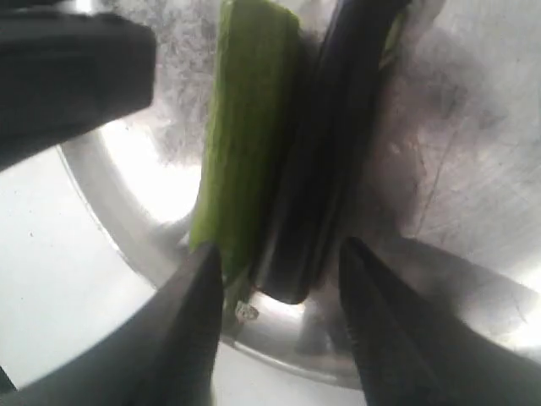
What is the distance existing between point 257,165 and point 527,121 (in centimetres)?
6.8

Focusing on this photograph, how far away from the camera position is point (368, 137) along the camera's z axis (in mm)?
122

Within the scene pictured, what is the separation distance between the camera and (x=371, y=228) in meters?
0.125

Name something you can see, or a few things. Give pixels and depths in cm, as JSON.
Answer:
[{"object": "vegetable", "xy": [240, 136], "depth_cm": 11.4}, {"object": "knife", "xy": [325, 153], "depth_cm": 11.6}]

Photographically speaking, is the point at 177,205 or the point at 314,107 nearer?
the point at 314,107

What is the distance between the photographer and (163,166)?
0.163 m

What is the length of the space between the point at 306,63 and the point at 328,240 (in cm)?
5.4

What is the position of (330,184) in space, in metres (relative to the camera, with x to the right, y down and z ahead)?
(0.018, 0.000, 0.118)

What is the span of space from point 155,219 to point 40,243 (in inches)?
3.07

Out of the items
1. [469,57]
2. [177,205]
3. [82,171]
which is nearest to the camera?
[469,57]

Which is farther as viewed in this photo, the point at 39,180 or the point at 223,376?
the point at 39,180

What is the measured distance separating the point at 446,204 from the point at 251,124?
0.057 m

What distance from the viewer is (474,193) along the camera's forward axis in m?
0.110

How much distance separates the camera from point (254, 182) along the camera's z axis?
11.9 centimetres

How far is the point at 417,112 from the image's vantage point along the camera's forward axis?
0.374 ft

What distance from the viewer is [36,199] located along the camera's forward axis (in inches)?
8.01

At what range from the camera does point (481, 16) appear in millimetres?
104

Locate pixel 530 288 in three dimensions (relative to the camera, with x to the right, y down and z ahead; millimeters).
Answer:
(66, 26, 106)
